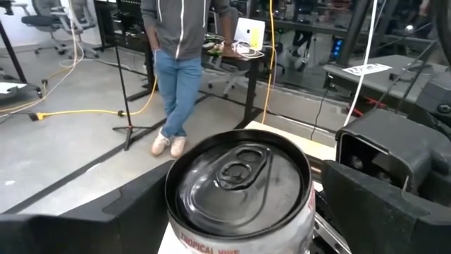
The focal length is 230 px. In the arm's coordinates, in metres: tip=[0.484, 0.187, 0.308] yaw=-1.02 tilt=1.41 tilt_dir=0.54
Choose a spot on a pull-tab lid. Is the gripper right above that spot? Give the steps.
Pull-tab lid: at (236, 173)
Spot straight below the gripper: (248, 169)
Error right in the image ≈ -0.008 m
Error up in the image ≈ -0.011 m
Image right, in the arm's axes = (cos(yaw), sin(yaw)) = (cos(-1.02), sin(-1.02)) = (0.523, -0.852)
Image up, in the arm's axes = (-sin(yaw), cos(yaw)) = (0.852, 0.523)
Move = error right × image right + error up × image up = -0.008 × (0.523, -0.852) + (-0.011) × (0.852, 0.523) = (-0.014, 0.001) m
New position = tip + move = (0.484, 0.187) + (-0.014, 0.001) = (0.470, 0.188) m
Length of the move = √((-0.014)² + 0.001²) = 0.014 m
Lined up (within 0.02 m)? 0.014 < 0.02, so yes
